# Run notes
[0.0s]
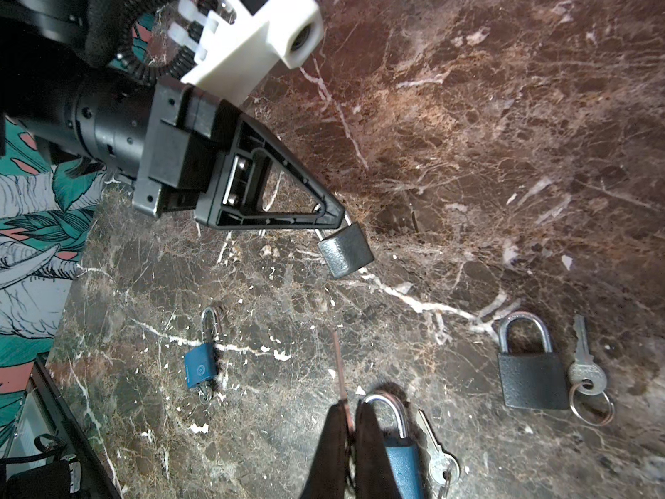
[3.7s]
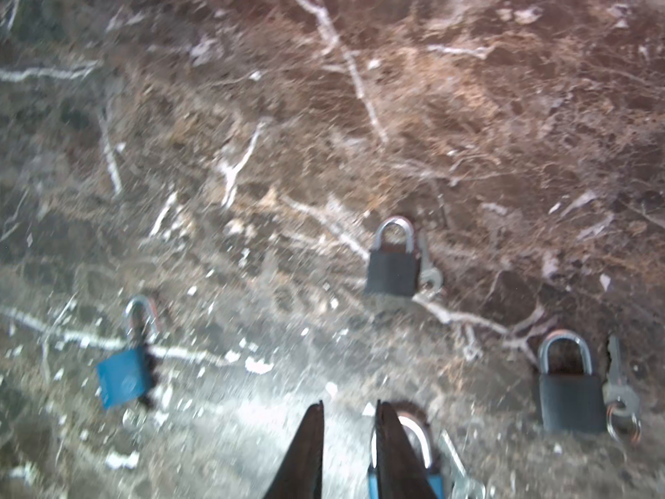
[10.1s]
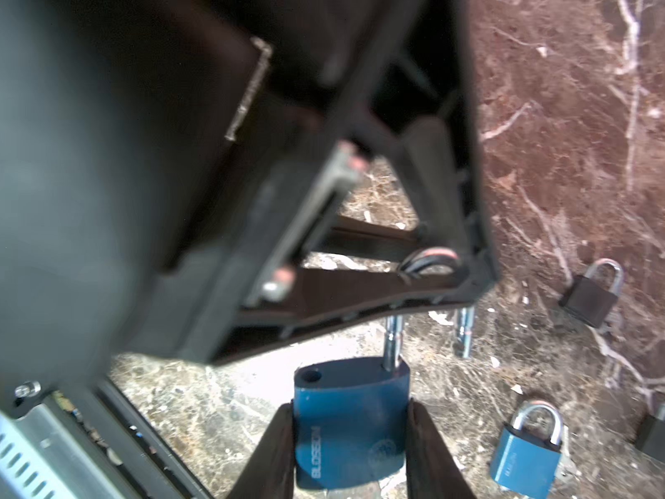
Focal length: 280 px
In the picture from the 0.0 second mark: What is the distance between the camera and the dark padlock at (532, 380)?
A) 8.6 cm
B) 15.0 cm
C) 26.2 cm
B)
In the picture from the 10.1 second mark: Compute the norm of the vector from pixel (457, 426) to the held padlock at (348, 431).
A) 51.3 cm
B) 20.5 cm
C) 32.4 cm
B)
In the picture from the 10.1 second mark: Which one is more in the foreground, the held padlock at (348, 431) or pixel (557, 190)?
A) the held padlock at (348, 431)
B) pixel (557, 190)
A)
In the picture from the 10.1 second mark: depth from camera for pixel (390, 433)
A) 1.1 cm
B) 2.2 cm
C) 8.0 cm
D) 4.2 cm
C)
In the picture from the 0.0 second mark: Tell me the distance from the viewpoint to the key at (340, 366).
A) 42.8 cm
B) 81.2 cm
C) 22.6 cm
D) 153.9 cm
C)
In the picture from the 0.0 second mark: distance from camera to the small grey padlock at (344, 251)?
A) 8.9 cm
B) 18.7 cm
B)
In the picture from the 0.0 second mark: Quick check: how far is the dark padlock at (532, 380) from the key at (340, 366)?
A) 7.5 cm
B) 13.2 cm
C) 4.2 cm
B)
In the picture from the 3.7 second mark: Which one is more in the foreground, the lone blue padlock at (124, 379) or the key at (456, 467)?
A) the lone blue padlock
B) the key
B)
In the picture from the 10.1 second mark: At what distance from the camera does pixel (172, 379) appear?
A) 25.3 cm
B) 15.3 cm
A)
